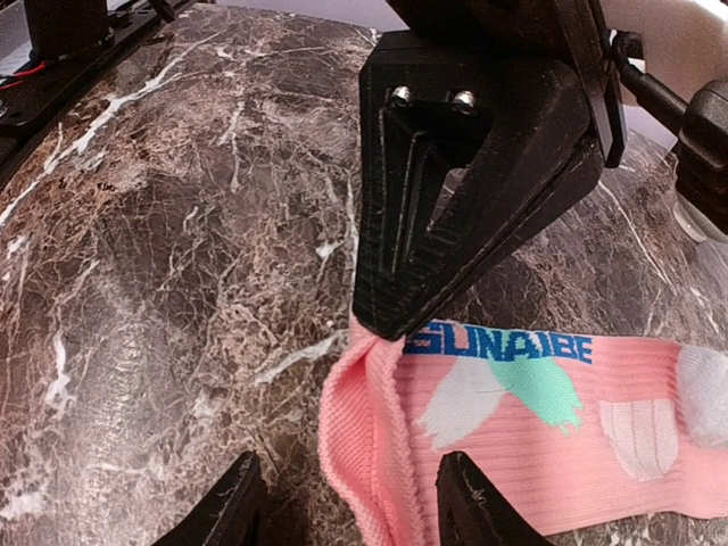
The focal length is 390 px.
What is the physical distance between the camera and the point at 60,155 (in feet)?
0.53

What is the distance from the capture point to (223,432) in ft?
0.37

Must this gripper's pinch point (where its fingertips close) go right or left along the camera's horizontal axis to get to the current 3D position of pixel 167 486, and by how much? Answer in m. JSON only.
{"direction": "left", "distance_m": 0.057}

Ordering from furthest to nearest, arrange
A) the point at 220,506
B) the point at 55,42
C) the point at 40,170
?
the point at 55,42 → the point at 40,170 → the point at 220,506

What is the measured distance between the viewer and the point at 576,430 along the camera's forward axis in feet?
0.40

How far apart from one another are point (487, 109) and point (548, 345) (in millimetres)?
98

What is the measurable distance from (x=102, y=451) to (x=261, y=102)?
8.06 inches

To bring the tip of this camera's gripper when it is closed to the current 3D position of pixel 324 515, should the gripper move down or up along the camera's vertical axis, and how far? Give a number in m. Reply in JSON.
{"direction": "down", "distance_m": 0.022}

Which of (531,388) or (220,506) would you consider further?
(531,388)

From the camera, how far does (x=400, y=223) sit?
0.353ft

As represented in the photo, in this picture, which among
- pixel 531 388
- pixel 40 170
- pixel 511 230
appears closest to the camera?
pixel 511 230

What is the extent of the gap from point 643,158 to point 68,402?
530 millimetres

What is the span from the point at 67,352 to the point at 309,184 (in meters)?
0.13

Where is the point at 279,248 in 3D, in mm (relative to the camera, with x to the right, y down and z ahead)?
(-31, -10, 160)

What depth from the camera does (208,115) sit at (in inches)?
8.02

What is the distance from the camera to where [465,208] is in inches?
3.41

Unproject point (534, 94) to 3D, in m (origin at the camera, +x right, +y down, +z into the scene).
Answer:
(0.039, -0.038, 0.071)

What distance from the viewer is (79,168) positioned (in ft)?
0.52

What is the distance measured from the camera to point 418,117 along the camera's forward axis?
107 mm

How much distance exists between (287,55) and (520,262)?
22.9 centimetres

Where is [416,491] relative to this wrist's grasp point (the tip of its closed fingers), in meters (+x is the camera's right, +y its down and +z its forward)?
(0.018, 0.012, 0.007)

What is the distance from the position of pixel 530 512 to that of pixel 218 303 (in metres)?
0.14

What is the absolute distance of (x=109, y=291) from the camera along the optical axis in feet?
0.42

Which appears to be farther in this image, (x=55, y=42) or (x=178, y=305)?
(x=55, y=42)

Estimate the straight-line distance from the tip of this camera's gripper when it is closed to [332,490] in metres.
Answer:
0.02

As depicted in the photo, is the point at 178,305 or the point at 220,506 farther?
the point at 178,305

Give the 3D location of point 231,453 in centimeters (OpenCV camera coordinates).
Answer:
(-3.8, 5.6, 10.9)
